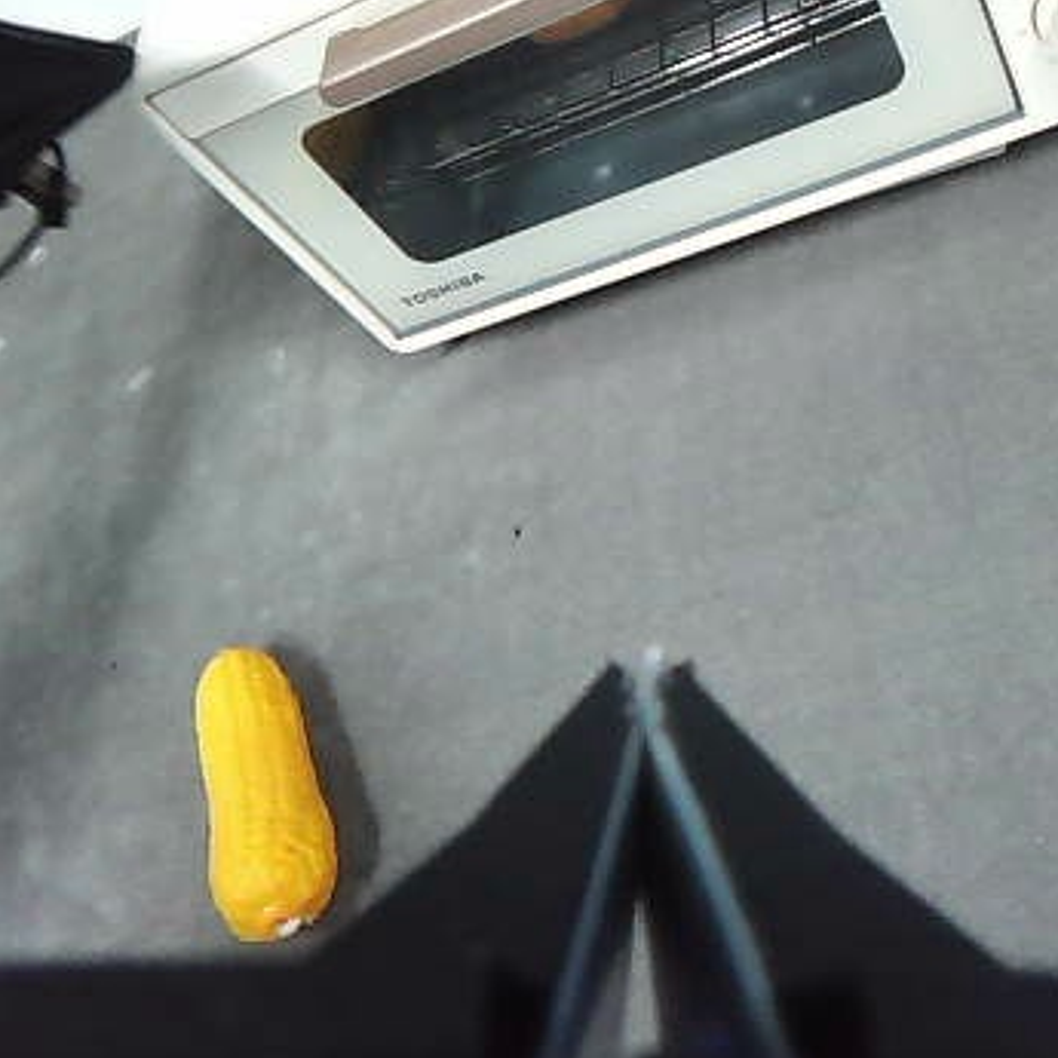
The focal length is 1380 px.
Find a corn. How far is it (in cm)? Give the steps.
Pixel: (274, 847)
Edge pixels: (208, 798), (318, 788)
Span in pixels = sqrt((318 - 208)^2 + (798 - 788)^2) = 110 px
Real span: about 4.1 cm
Distance = focal length * real span / span in pixels = 1380 * 4.1 / 110 = 51.4 cm
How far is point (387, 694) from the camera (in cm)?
56.7
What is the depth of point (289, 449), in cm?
66.9
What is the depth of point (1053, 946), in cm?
41.1
